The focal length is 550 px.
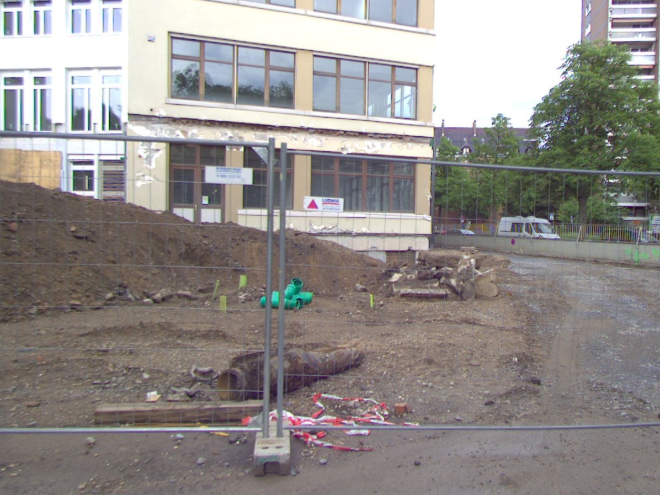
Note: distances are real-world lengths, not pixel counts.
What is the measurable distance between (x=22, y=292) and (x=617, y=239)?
82.1ft

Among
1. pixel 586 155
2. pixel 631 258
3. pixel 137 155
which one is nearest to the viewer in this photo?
pixel 137 155

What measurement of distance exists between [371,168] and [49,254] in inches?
891

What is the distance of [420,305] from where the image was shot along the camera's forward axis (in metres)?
10.4

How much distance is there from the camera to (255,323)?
833 centimetres

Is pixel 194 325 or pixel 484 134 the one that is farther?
pixel 484 134

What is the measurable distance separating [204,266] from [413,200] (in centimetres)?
1457

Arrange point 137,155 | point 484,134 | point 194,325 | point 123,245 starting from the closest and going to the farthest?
point 194,325
point 123,245
point 137,155
point 484,134

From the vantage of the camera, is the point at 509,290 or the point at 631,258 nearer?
the point at 509,290

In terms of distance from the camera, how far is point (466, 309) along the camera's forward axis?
9.98 meters

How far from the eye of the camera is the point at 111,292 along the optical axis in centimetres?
994

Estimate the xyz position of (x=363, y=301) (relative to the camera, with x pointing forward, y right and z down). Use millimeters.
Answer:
(11043, 694, 1035)

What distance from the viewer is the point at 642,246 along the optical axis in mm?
24089

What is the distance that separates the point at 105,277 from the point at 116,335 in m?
3.30

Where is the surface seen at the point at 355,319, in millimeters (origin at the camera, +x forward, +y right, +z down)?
(8762, 418, 1110)

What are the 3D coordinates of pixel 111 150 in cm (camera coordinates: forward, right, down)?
(2831, -1085, -468)

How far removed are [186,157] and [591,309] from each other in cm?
2256

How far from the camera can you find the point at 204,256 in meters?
13.0

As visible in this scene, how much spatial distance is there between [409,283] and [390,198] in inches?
554

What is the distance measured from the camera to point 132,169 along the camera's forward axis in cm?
2214

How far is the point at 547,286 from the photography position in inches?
581

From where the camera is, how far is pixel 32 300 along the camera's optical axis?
344 inches

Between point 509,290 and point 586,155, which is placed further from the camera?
point 586,155
